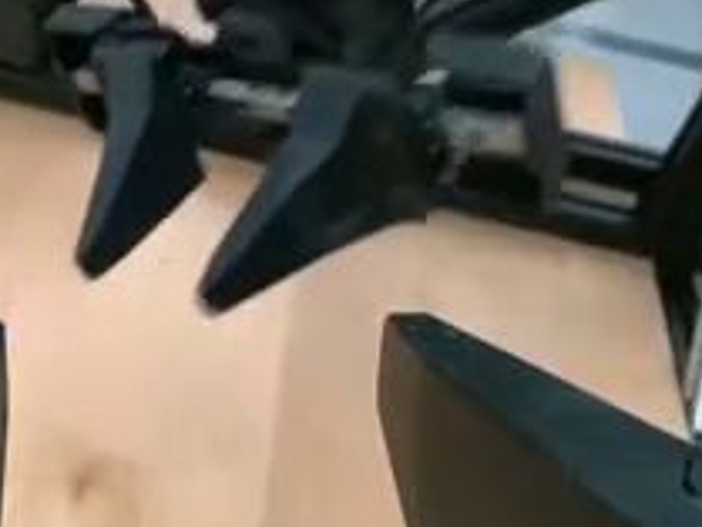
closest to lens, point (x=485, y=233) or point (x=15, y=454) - point (x=15, y=454)
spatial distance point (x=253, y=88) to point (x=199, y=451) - 168 mm
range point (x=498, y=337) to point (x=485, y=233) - 72 mm
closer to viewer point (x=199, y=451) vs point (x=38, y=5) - point (x=199, y=451)
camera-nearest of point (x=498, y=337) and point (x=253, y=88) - point (x=253, y=88)
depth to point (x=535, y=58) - 318 mm
